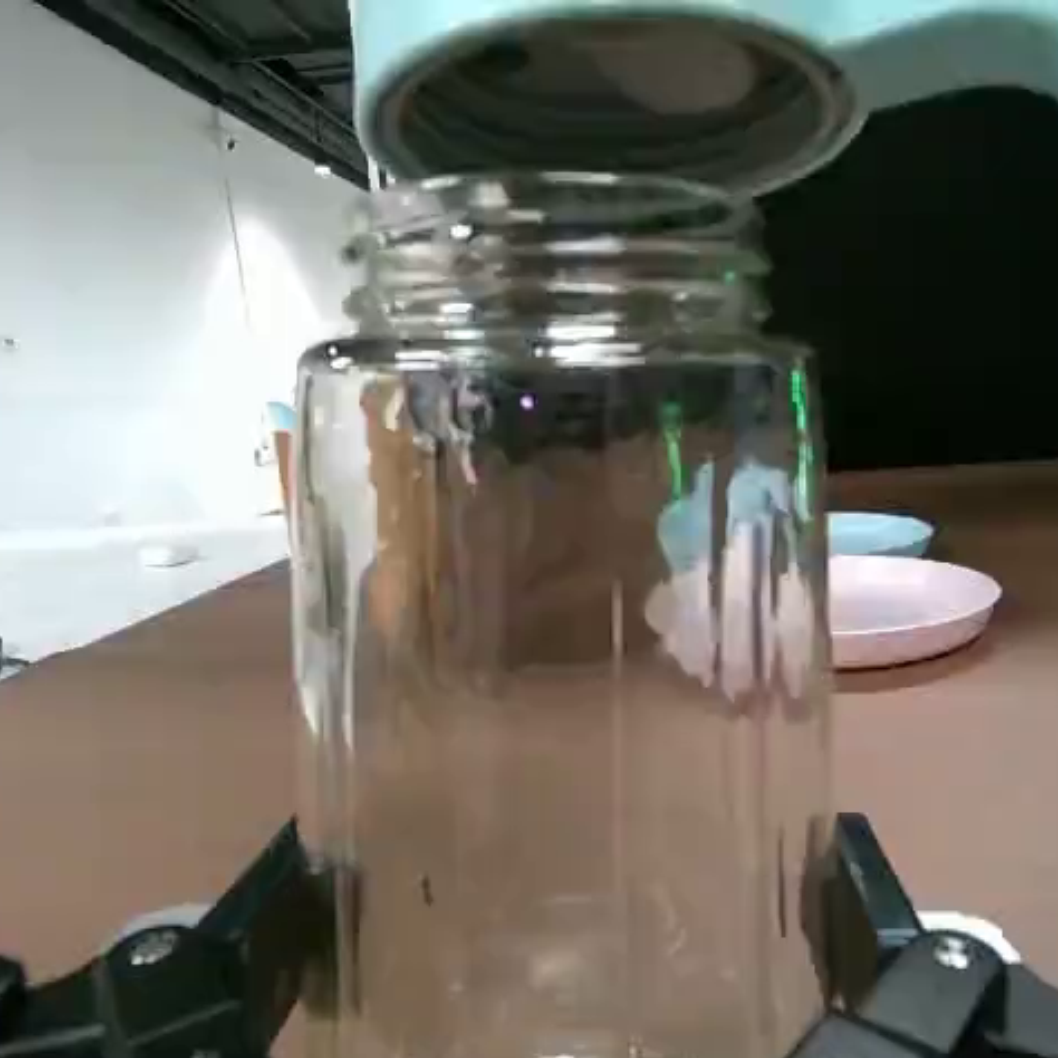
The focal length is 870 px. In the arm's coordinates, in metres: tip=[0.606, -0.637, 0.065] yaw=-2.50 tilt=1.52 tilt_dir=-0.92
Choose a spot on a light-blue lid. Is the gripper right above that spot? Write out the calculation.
Light-blue lid: at (608, 77)
Going straight down, the gripper lands: below the picture
Gap right in the picture ≈ 0.016 m
Gap up in the picture ≈ -0.043 m, after correcting for the viewing angle (in raw pixels, the point is above the landing spot)
Picture right, in the arm's axes = (cos(yaw), sin(yaw)) = (cos(-2.50), sin(-2.50)) = (-0.801, -0.598)
Picture up, in the arm's axes = (-sin(yaw), cos(yaw)) = (0.598, -0.801)
Move = gap right × picture right + gap up × picture up = 0.016 × (-0.801, -0.598) + (-0.043) × (0.598, -0.801) = (-0.039, 0.025) m
Goal = tip + move = (0.606, -0.637) + (-0.039, 0.025) = (0.567, -0.612) m
Length of the move = √((-0.039)² + 0.025²) = 0.046 m
Lined up (within 0.02 m)? 0.046 ≥ 0.02, so no
